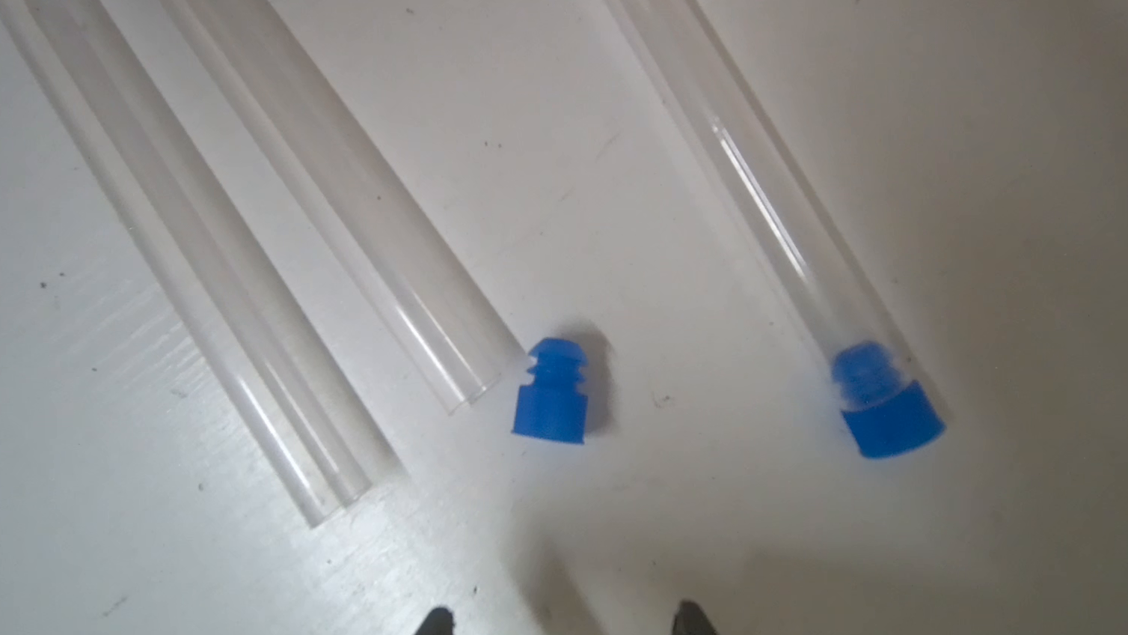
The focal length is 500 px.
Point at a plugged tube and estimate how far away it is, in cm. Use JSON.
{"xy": [754, 145], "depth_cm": 11.9}
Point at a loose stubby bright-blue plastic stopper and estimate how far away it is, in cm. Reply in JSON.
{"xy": [552, 397], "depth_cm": 10.9}
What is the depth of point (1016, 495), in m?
0.115
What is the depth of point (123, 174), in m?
0.124
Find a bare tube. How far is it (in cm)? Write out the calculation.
Position in the image: (319, 145)
Edge pixels: (276, 172), (353, 115)
Size in pixels = √((353 - 276)² + (172 - 115)²) = 96 px
True size ≈ 2.3 cm
Depth = focal length × true size / size in pixels = 500 × 2.3 / 96 = 12.0 cm
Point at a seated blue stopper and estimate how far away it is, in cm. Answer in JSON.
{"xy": [890, 418], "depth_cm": 10.9}
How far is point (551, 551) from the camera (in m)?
0.120
